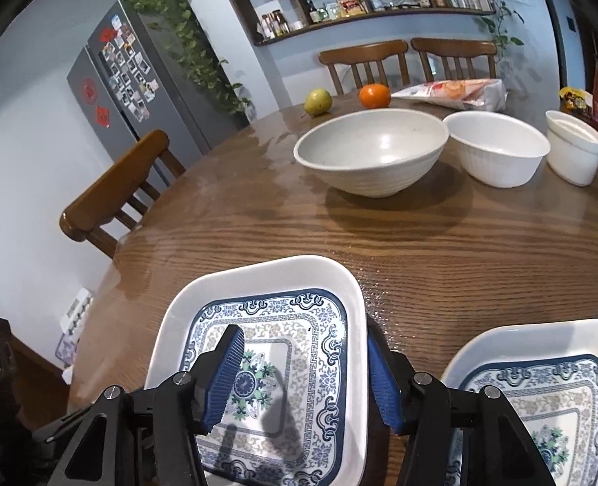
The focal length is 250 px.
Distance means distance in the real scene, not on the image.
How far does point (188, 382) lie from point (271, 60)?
1.63 metres

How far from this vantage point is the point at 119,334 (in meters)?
0.22

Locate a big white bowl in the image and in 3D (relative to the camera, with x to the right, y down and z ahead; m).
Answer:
[370,153], at (0.078, -0.100, 0.257)

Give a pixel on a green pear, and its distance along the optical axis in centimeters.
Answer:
(318,102), 46.6 centimeters

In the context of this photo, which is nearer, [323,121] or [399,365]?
[399,365]

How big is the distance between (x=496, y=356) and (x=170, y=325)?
0.692 ft

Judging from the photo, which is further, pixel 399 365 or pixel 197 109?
pixel 197 109

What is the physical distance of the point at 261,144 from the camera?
0.47 m

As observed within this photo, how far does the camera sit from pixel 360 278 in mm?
170

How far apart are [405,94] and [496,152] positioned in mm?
354

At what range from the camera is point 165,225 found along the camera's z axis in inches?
14.25

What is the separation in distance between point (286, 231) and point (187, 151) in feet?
4.04

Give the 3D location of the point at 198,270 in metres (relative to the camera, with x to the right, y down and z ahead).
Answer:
(-0.103, 0.027, 0.242)

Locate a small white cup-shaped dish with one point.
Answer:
[574, 153]

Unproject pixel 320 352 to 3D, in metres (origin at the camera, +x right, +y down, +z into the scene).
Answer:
(0.012, 0.060, 0.128)

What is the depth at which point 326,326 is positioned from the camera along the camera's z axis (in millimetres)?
137

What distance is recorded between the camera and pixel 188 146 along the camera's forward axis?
117.1 cm

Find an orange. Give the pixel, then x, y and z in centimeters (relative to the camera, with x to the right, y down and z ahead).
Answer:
[374, 96], at (13.8, -27.4, 39.3)

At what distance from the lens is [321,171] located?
182 mm

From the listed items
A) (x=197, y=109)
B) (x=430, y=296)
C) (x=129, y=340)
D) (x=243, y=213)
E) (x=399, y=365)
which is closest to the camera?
(x=399, y=365)

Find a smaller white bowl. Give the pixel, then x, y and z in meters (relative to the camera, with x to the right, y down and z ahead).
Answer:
[497,153], at (0.157, -0.076, 0.145)

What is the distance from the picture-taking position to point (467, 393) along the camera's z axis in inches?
2.44
